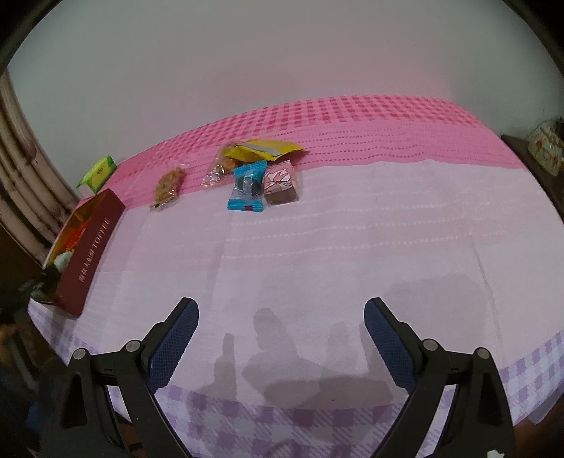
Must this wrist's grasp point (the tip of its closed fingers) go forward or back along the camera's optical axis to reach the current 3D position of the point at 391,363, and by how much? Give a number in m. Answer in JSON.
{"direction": "back", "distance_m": 0.058}

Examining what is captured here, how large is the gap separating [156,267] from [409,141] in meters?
0.369

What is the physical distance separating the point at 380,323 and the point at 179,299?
173mm

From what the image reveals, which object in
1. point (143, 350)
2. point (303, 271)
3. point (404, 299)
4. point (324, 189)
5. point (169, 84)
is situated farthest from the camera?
point (169, 84)

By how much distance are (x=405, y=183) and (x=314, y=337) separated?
18.2 cm

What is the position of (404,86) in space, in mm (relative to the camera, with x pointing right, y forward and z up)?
(288, 350, 356)

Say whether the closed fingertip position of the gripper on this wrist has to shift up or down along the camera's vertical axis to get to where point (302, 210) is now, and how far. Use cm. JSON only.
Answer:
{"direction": "up", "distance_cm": 6.5}

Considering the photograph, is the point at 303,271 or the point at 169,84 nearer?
the point at 303,271

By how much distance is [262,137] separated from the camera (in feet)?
1.120

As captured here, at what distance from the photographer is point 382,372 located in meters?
0.111

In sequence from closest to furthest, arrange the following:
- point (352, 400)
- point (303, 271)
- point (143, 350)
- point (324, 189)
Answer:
1. point (143, 350)
2. point (352, 400)
3. point (303, 271)
4. point (324, 189)

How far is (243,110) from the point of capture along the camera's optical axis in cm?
45.8

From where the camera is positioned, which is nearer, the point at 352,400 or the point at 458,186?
the point at 352,400

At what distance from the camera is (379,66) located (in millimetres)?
329

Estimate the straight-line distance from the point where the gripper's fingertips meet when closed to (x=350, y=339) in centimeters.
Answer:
5.6

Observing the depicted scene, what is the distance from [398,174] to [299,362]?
0.216m

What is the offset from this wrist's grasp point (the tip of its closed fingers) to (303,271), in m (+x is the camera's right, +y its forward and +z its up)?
(0.017, 0.044, 0.010)

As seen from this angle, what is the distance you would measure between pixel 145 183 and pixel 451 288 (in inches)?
19.83

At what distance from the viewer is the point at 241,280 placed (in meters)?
0.182

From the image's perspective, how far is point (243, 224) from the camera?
22.3cm

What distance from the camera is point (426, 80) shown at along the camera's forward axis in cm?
31.9

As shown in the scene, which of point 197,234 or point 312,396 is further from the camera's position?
point 197,234

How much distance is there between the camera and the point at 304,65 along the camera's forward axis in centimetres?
36.0

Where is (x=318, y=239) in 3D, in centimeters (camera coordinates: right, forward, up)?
(3.3, 18.9, 0.0)

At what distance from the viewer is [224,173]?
27.7cm

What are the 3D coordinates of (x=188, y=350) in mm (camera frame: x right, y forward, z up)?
(-76, 152, -92)

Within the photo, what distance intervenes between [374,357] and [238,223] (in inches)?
6.99
